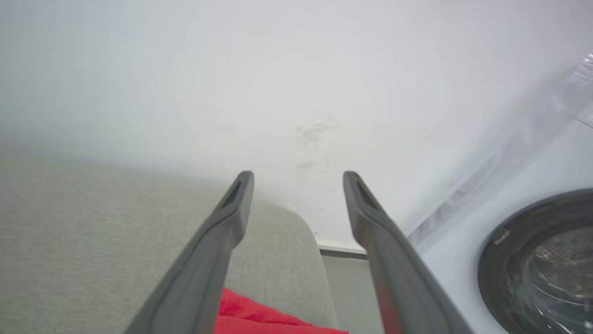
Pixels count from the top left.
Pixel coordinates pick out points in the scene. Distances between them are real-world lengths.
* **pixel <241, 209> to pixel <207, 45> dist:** 16.2 inches
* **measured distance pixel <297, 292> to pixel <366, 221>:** 11.4 inches
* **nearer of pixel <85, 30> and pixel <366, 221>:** pixel <366, 221>
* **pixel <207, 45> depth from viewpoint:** 15.8 inches
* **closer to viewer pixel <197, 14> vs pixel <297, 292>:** pixel <297, 292>
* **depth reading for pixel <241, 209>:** 3.4 inches
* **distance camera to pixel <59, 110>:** 17.0 inches
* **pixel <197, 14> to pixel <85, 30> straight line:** 7.4 inches
